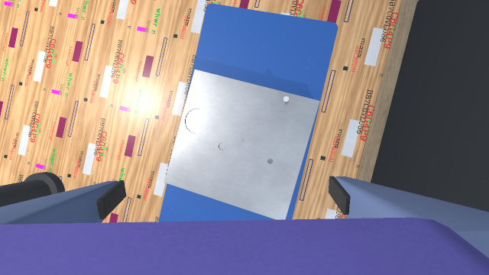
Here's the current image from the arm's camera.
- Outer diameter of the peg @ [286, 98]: 8 mm
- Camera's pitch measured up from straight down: 9 degrees
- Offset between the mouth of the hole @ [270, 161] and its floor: 7 mm
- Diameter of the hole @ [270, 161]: 9 mm
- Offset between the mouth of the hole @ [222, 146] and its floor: 4 mm
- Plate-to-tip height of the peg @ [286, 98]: 35 mm
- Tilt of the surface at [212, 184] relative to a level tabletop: 0 degrees
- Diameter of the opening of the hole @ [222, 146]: 13 mm
